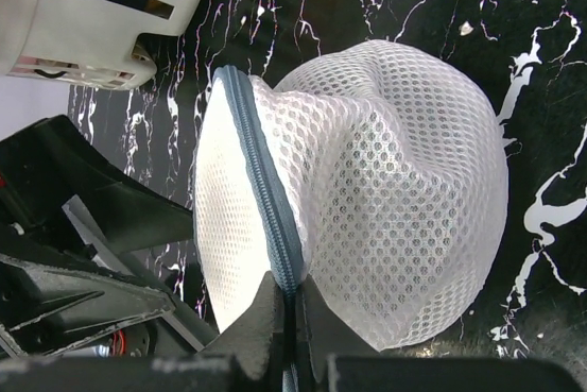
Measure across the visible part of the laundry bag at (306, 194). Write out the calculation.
Physical size ≈ 14.8 cm
Endpoints: (195, 194), (506, 194)
Apparent size = 506 - 195 = 311 px
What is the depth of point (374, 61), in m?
0.172
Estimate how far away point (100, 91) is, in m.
0.538
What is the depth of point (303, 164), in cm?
12.3
